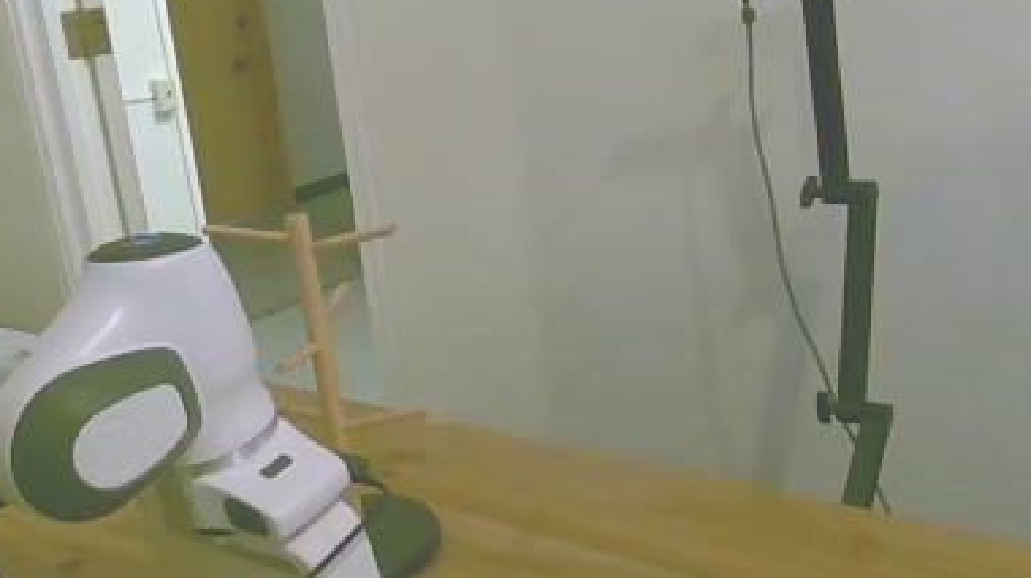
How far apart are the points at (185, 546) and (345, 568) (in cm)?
15.3
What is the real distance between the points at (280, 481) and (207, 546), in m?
0.115
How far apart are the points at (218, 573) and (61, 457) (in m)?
0.209
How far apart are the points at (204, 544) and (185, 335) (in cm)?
18.0
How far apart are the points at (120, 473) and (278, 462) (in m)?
0.108
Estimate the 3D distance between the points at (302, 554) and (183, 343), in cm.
14.3
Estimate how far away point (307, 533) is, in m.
0.630
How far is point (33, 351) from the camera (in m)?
0.584
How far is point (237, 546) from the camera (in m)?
0.691
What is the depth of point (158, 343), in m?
0.598
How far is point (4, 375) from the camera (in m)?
0.577
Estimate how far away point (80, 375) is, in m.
0.561
